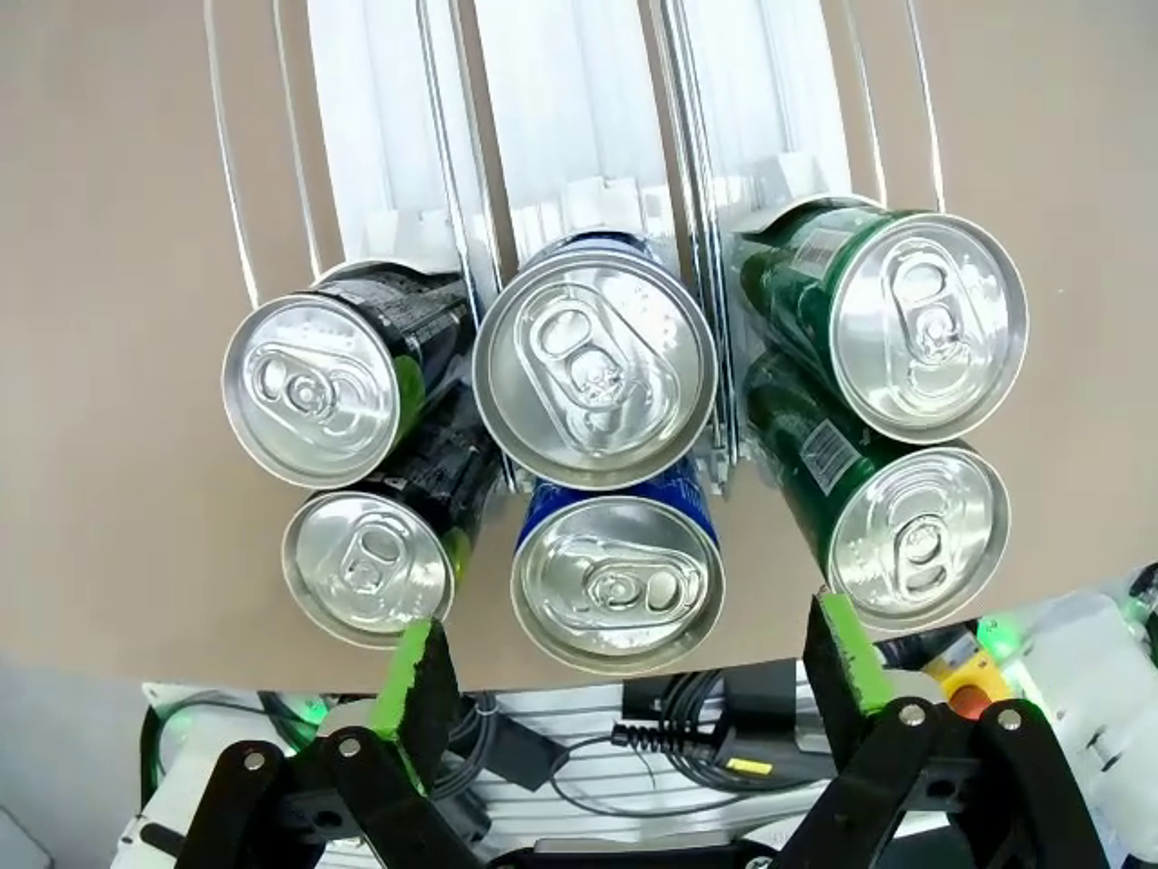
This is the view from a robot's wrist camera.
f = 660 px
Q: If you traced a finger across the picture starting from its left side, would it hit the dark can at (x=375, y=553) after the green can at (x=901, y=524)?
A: no
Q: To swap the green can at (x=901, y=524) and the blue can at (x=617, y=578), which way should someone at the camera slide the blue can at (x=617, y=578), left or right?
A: right
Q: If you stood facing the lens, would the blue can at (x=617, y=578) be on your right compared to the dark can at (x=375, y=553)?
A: no
